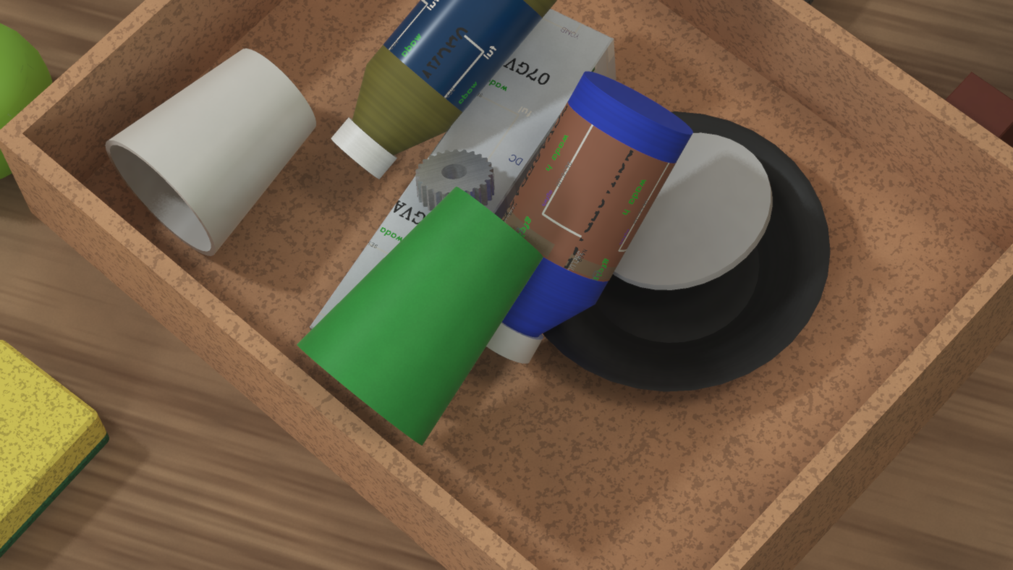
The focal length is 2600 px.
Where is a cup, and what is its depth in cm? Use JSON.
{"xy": [425, 313], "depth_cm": 111.3}
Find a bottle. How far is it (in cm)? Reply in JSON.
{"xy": [432, 74], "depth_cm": 120.7}
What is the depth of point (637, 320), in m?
1.224
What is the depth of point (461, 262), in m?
1.117
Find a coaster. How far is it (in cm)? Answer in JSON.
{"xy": [700, 218], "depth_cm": 121.6}
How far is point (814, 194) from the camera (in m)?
1.229
